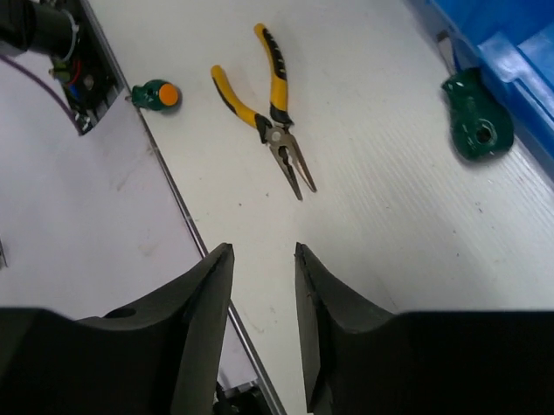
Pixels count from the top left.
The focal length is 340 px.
### Point (400, 37) vs point (163, 278), which is nearer the lens?
Point (400, 37)

### Between point (365, 215) and point (210, 336), which is nearer the lens?
Point (210, 336)

### Which is closer to the camera if you compare point (469, 39) and point (243, 350)?
Point (469, 39)

### Depth estimate for point (416, 197), please. Give it in centimetres.
25.9 centimetres

### In three-dimensional space, how far apart are point (210, 336) and point (469, 39), in centimetres?
20.1 centimetres

